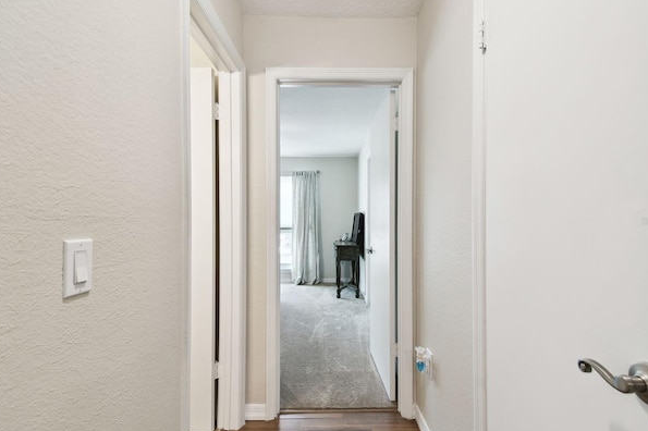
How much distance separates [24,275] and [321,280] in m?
5.75

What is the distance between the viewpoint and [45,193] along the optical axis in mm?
588

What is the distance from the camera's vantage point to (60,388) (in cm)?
61

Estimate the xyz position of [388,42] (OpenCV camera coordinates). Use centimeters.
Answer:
(40, -106, 192)

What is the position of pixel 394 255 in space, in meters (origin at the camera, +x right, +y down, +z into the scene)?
(0.47, 0.26, 2.03)

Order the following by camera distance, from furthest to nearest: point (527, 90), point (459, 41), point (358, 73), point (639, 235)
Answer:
point (358, 73), point (459, 41), point (527, 90), point (639, 235)

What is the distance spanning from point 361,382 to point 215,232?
156 cm

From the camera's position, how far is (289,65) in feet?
6.32

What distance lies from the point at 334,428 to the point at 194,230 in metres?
1.39

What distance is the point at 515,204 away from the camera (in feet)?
2.86

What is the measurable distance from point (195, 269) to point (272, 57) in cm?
134

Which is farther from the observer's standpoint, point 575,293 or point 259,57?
point 259,57

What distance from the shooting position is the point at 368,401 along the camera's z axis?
80.7 inches

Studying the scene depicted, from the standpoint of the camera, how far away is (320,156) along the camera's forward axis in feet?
20.3

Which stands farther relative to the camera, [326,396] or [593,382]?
[326,396]

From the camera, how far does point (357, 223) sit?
5.26m

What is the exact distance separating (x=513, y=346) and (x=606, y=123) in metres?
0.63

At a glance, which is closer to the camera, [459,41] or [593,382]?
[593,382]

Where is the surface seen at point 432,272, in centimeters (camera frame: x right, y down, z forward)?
(57, 30, 159)

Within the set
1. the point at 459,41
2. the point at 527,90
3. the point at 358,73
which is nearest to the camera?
the point at 527,90

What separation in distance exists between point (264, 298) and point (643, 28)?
1.84 meters

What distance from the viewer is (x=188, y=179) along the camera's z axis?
1.15 meters

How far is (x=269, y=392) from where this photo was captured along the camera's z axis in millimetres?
1862
